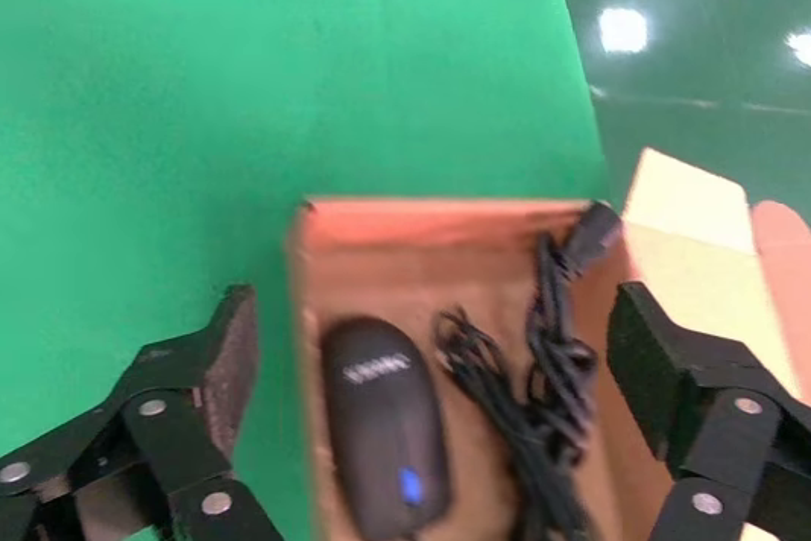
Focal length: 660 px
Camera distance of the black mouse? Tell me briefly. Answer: The camera is 0.292 m from the black mouse.
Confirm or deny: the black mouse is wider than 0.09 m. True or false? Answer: False.
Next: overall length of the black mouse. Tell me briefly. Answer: Probably 0.100 m.
